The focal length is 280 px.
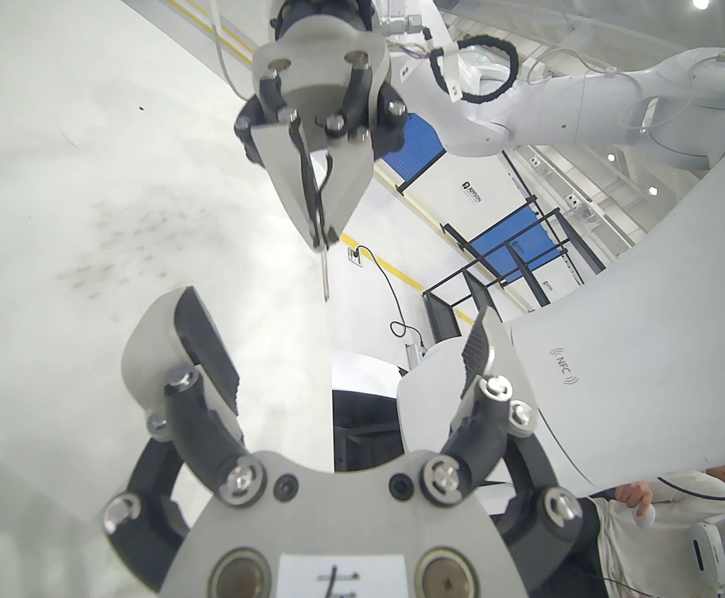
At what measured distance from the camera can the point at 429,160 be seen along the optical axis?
10.687 ft

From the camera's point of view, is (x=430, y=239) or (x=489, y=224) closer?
(x=430, y=239)

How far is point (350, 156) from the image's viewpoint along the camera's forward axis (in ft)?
0.41

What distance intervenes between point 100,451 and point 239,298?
0.491 feet

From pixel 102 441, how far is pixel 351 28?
267 mm

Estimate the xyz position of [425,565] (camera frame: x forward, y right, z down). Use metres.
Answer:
(0.050, 0.012, 0.051)

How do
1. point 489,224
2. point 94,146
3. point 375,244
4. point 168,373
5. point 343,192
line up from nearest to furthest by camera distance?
point 168,373 < point 343,192 < point 94,146 < point 375,244 < point 489,224

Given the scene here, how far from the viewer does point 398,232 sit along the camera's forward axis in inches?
108.97

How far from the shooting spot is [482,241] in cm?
411.1

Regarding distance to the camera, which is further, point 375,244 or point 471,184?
point 471,184

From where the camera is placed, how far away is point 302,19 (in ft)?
0.44

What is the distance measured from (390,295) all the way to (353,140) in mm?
1861

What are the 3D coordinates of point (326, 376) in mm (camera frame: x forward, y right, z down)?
(297, -40, 84)

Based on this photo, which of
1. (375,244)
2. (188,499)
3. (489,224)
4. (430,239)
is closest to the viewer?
(188,499)

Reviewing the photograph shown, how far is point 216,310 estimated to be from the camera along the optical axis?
233 millimetres

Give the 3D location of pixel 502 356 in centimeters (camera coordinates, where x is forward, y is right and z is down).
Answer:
(9.7, 5.0, 2.0)

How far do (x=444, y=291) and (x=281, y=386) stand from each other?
2583mm

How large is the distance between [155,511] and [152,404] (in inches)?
1.11

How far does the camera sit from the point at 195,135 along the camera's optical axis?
0.33m

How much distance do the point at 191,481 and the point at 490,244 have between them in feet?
14.91

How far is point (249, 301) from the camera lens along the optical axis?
10.38 inches

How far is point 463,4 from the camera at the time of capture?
428.6 cm
